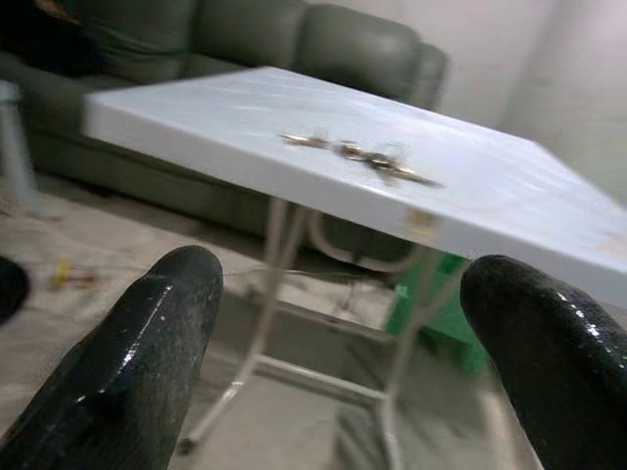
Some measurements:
depth from camera for the surface at (540, 281)
(Unit: metres) Number only. Answer: 0.079
how much further is the surface at (611, 236) than the surface at (555, 381) from the cam
(Unit: metres) Number only. Answer: 0.417
Say which is nearer to the lens: the surface at (487, 310) or the surface at (251, 434). Answer: surface at (487, 310)
Find the distance between the surface at (548, 242) and the camera. (Unit: metres) Number only. Answer: 0.406
Distance between the surface at (555, 381) and the surface at (611, 236) please
(Unit: metres) Number only. Answer: 0.521
what is distance of the surface at (184, 322) to the camera
(Unit: metres) Number only. Answer: 0.074
Roughly how far is the surface at (540, 281) from the surface at (487, 310) in the actual scene, in metres? Number only. Answer: 0.016
how far is it the surface at (548, 242) to the surface at (184, 322)
(Unit: metres) Number only. Answer: 0.419
